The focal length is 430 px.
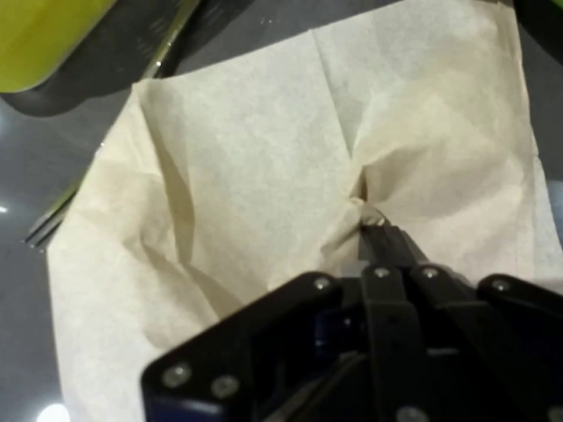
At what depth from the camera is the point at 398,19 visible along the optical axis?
190mm

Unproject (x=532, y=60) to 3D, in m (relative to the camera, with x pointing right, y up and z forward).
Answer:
(0.106, 0.064, 0.177)

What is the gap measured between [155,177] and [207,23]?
8.4 centimetres

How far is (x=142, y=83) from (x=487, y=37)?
154 millimetres

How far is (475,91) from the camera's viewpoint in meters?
0.175

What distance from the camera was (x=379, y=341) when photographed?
8.9 centimetres

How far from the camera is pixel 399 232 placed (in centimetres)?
15.9

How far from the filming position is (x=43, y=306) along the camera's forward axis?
0.208m

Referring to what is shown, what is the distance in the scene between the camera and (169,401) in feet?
0.264

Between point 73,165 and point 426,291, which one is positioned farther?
point 73,165

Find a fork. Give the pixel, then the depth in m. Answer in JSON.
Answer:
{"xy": [170, 43], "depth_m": 0.212}

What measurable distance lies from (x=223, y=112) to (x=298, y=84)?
3.7 centimetres

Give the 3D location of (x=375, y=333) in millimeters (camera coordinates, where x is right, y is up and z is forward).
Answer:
(20, -26, 92)

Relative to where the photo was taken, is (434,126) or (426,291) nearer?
(426,291)

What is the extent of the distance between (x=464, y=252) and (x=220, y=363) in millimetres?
116

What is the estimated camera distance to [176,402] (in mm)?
80

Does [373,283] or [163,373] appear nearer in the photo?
[163,373]

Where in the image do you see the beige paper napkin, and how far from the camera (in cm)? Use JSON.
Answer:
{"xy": [264, 158], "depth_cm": 19.4}

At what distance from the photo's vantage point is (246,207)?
192 millimetres
